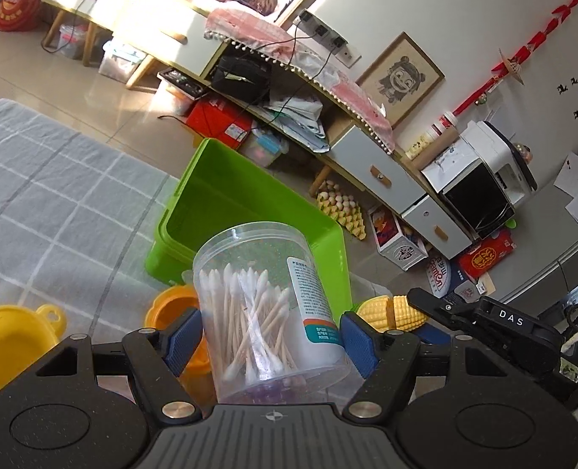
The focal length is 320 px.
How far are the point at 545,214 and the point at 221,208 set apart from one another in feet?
6.525

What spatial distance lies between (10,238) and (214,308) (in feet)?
0.795

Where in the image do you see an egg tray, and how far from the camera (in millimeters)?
(342, 208), 1452 millimeters

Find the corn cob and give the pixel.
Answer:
(393, 314)

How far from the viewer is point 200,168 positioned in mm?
431

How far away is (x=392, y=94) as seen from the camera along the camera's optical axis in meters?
1.291

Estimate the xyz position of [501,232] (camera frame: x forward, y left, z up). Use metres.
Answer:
(1.488, -1.194, 0.019)

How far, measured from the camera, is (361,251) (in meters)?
1.417

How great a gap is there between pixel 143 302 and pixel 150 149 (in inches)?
30.94

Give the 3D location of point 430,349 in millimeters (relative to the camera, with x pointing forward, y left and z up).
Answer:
(92, -47, -38)

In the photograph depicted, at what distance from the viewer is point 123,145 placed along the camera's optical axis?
33.36 inches

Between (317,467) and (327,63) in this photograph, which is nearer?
(317,467)

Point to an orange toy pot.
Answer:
(173, 309)

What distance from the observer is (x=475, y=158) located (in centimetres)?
118.2

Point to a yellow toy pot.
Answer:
(8, 343)

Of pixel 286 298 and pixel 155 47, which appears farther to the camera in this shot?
pixel 155 47

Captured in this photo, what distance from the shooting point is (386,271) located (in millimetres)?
1476

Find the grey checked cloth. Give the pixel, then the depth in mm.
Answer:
[20,195], 239 mm

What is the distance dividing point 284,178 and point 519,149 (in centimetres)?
112.7

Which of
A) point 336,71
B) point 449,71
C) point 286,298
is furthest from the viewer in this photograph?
point 449,71

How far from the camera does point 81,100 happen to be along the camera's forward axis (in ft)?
2.703

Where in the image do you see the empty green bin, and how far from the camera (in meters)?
[232,195], 0.460 meters

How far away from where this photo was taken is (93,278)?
25.4cm
